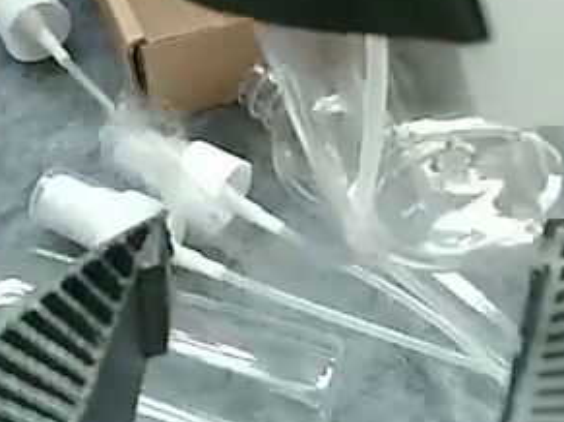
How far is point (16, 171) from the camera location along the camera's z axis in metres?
0.263

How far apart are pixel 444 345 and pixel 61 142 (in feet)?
0.416

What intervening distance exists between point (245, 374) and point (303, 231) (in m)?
0.045

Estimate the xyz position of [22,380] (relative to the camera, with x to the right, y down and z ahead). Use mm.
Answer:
(-29, 19, 98)

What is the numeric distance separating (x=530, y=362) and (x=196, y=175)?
15.4 cm

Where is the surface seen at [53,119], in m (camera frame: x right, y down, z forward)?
(-0.073, -0.029, 0.272)

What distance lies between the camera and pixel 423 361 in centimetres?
24.1

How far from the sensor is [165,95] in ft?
0.840

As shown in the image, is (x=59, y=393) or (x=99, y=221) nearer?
(x=59, y=393)

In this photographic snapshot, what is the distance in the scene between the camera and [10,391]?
96 mm

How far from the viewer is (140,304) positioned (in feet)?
0.408

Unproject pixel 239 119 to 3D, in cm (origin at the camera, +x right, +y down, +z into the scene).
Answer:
(-1.3, -2.9, 27.3)

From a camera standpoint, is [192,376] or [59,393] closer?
[59,393]

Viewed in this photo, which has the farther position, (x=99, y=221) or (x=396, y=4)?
(x=99, y=221)

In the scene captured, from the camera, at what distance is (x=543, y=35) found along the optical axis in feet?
0.242

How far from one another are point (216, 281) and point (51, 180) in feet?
0.179

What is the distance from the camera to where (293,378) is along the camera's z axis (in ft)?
0.780

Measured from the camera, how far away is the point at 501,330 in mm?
246

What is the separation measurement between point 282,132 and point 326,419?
0.274 feet

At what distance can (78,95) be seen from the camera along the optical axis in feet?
0.905

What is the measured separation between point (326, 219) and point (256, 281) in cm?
2.8
